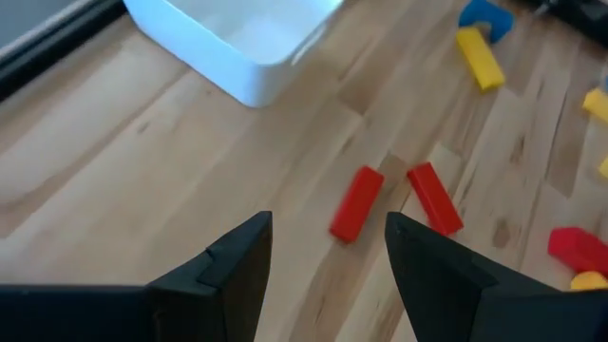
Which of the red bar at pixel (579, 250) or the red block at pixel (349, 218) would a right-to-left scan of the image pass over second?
The red block
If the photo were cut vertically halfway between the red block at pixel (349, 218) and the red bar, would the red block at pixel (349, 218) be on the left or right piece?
Left
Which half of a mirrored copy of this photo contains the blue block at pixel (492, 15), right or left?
Left
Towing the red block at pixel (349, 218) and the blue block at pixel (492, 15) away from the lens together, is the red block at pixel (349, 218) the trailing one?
Yes
